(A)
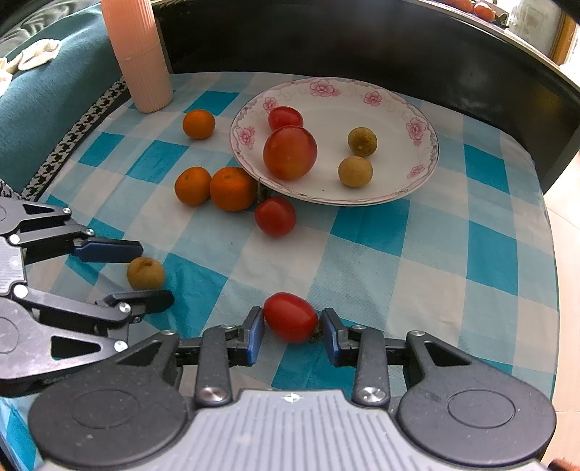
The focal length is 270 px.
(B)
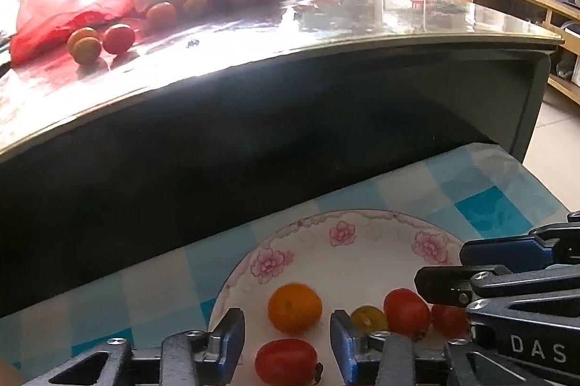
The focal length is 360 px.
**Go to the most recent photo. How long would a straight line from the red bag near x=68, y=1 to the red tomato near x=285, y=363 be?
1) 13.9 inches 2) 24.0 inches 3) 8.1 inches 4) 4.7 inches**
2) 24.0 inches

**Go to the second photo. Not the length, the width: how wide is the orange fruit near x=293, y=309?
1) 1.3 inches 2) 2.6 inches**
1) 1.3 inches

